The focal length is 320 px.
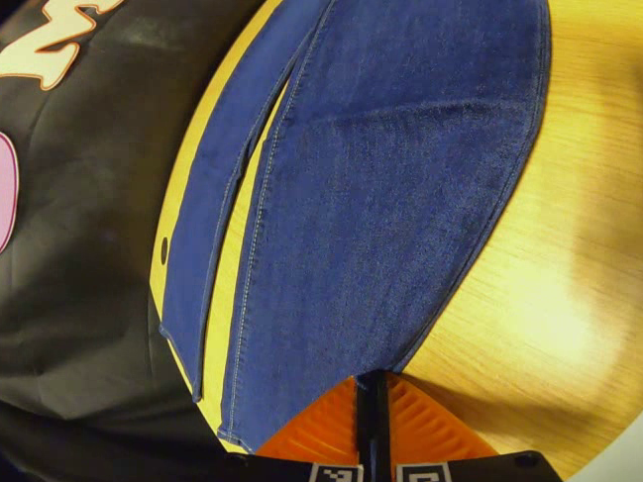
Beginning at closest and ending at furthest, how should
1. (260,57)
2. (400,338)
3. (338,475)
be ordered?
(338,475)
(400,338)
(260,57)

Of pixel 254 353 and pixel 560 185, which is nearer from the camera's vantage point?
pixel 560 185

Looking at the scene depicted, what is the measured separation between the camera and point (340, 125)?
185mm

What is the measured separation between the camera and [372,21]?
183mm

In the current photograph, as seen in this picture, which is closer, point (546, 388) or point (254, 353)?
point (546, 388)

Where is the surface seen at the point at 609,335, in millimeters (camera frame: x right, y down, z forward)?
(93, 36, 67)

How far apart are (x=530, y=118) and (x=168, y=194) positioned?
0.698 m

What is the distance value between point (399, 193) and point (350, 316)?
74 mm

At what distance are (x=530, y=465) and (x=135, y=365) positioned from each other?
918 mm

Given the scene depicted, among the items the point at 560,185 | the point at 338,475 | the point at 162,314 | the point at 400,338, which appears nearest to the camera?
the point at 338,475

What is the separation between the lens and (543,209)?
0.309 feet

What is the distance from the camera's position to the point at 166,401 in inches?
29.64

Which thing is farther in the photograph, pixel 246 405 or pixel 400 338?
pixel 246 405

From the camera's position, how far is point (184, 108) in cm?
63.0

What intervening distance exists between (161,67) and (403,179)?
703 mm

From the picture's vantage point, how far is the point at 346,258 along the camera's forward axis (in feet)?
0.539

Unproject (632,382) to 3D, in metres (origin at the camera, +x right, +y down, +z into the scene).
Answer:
(0.100, 0.054, 0.055)

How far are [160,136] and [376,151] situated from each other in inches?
25.60

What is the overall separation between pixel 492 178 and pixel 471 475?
0.117 meters

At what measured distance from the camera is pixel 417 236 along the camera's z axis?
0.437ft

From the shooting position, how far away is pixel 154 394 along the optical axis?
72.4 centimetres

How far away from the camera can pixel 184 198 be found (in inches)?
17.79

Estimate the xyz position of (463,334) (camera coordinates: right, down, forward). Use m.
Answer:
(0.055, 0.043, 0.112)
